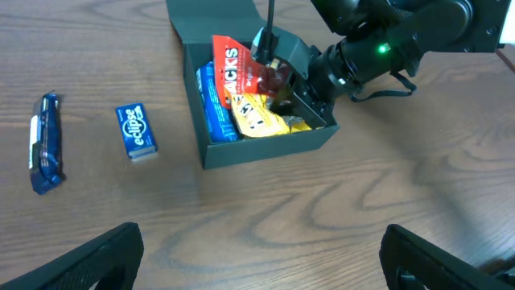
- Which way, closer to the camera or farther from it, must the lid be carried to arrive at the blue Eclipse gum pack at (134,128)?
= closer
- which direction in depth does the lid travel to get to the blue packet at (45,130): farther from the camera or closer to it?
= closer
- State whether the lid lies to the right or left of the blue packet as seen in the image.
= right
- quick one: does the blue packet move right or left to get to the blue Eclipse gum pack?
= right
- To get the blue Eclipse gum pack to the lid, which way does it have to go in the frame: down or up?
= up
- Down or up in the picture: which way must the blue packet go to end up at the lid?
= up
